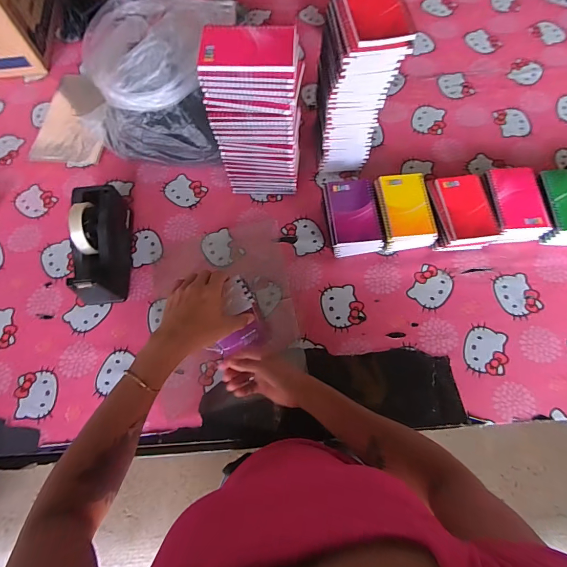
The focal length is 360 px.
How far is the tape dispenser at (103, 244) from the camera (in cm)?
64.1
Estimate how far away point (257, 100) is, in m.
0.58
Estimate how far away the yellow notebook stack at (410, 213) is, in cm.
67.1
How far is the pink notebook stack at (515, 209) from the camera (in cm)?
66.9
